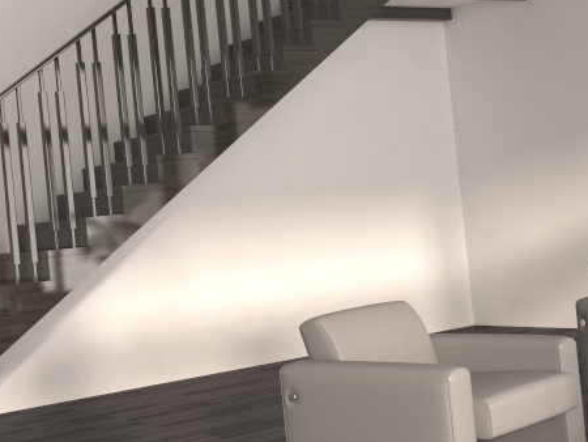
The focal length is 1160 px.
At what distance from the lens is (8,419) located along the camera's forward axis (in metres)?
7.32

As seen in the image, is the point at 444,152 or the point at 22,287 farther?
the point at 444,152

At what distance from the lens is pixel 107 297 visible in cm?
813

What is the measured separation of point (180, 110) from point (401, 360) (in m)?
3.49

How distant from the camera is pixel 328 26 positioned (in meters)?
8.23

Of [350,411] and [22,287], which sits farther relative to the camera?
[22,287]

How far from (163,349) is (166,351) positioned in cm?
2

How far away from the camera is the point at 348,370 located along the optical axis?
456cm

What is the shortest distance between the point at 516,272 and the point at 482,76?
169 cm

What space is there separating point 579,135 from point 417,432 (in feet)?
18.1

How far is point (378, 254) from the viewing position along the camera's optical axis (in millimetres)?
9753

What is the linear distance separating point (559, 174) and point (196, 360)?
332 centimetres

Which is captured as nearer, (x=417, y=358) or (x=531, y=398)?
(x=531, y=398)

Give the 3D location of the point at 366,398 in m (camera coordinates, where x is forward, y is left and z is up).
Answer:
(4.49, -0.27, -0.68)

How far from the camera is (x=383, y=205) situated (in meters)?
9.82

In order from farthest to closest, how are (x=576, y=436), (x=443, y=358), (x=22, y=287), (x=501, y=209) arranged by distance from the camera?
1. (x=501, y=209)
2. (x=22, y=287)
3. (x=443, y=358)
4. (x=576, y=436)

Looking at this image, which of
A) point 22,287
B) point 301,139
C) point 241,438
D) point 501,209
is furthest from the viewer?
point 501,209

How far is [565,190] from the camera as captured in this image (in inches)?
375

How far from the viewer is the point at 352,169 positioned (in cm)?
963

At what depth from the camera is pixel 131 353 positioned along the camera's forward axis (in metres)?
8.23

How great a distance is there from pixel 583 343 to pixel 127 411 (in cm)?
277

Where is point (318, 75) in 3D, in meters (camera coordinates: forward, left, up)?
(9.45, -0.19, 1.18)

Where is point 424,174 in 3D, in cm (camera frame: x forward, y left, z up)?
(1013, -111, 40)
